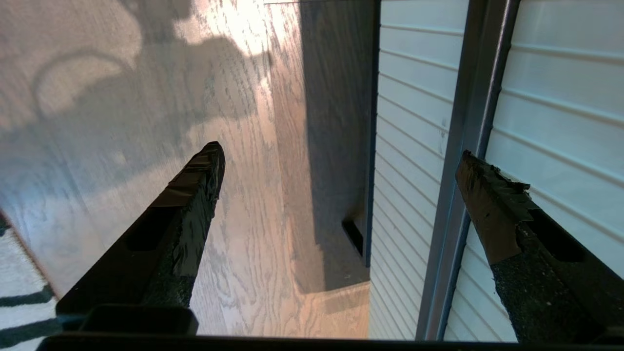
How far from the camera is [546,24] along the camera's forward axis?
0.129 m

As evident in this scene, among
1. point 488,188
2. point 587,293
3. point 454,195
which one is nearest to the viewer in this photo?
point 587,293

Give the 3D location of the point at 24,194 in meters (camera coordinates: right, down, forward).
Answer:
(-0.349, 0.021, 0.374)

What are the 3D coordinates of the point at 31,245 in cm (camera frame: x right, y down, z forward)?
(-36.5, 8.9, 40.2)

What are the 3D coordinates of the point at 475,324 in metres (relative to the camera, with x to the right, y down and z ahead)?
(0.110, 0.100, 0.209)

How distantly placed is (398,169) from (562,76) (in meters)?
0.172

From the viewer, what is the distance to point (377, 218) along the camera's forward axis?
365 millimetres

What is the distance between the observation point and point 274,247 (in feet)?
1.708

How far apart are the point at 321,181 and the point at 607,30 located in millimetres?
395

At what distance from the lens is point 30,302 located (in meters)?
0.433

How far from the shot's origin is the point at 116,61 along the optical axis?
345mm

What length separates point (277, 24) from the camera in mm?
372

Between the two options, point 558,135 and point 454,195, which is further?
point 454,195

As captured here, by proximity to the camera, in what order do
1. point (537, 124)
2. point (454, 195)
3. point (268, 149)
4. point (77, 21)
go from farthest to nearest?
point (268, 149), point (77, 21), point (454, 195), point (537, 124)

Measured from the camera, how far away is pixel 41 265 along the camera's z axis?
41.7 centimetres

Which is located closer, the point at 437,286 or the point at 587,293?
the point at 587,293

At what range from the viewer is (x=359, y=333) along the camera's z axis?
2.255ft

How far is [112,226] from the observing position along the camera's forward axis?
0.425m

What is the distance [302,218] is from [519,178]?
0.380m

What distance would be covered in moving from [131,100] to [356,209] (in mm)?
363

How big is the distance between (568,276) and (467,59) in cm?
12.9

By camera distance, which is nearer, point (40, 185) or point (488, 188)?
point (488, 188)
